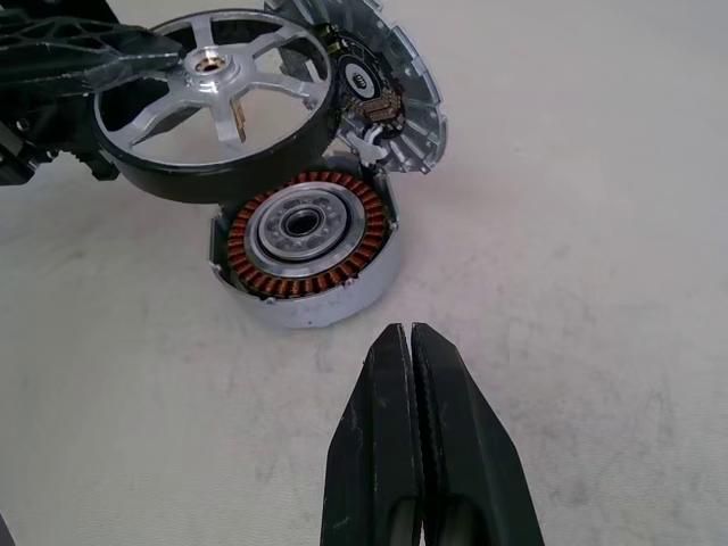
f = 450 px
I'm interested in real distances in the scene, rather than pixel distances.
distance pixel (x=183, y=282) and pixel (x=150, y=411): approx. 69 mm
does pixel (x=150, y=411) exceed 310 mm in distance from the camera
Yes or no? no
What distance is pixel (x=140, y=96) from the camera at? approx. 147 mm
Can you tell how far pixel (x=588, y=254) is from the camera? approx. 204 mm
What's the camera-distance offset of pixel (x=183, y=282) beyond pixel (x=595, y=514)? approx. 86 mm
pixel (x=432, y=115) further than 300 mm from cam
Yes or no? no
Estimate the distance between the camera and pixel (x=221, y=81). approx. 143 mm
